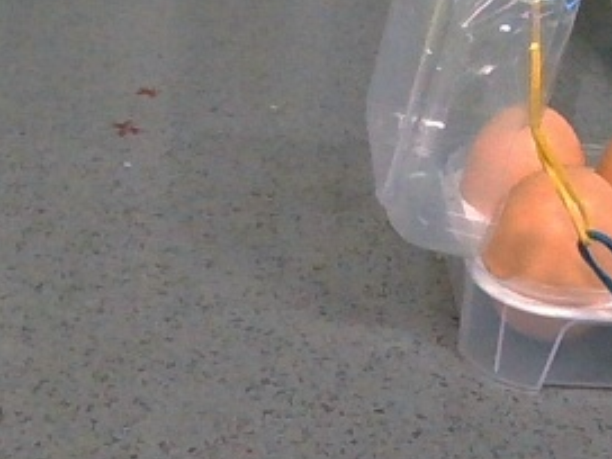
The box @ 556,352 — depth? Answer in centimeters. about 26.2 cm
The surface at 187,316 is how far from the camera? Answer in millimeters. about 292 mm
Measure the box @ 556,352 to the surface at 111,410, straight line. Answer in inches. about 5.1 in
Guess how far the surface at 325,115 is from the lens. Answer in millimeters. about 451 mm
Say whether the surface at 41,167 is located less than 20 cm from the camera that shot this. no
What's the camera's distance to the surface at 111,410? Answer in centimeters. about 24.9 cm
